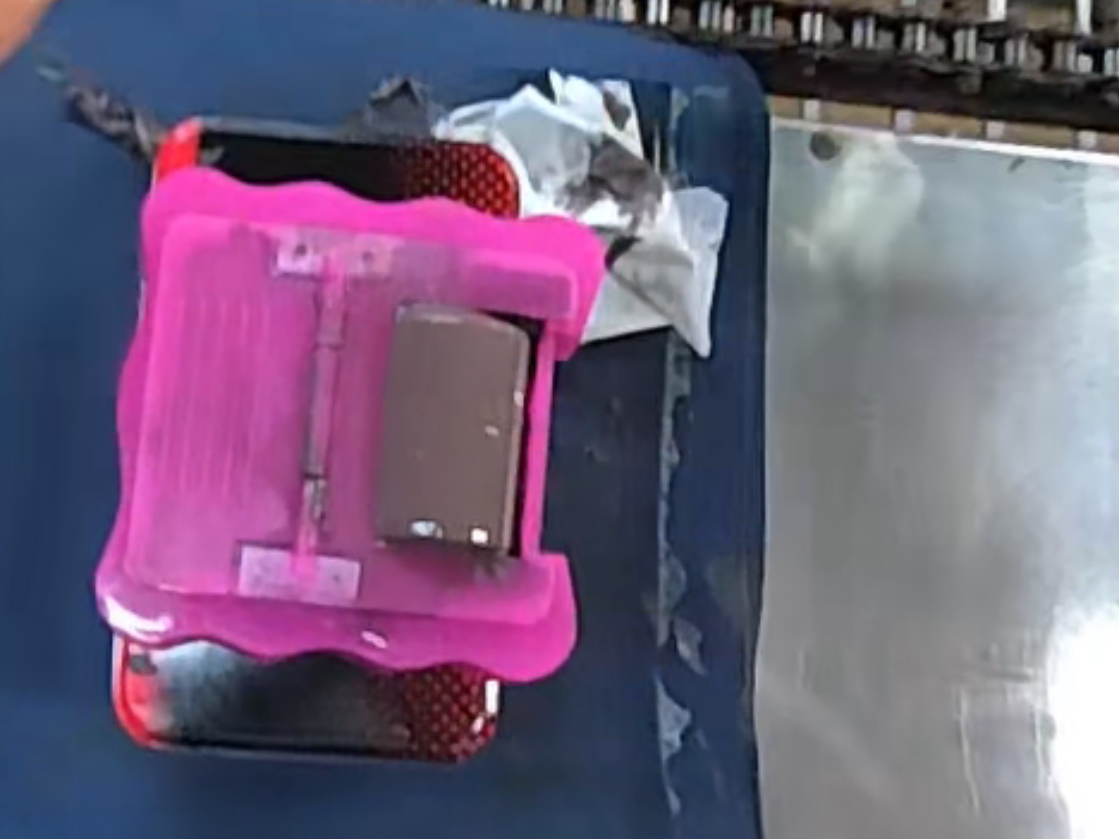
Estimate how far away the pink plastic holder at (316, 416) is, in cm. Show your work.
Edges: (197, 124), (135, 646)
True size: about 12.0 cm
Apparent size = sqrt((197 - 135)^2 + (646 - 124)^2) = 526 px
Focal length: about 1370 px
Distance from the camera = focal length * true size / apparent size = 1370 * 12.0 / 526 = 31.3 cm
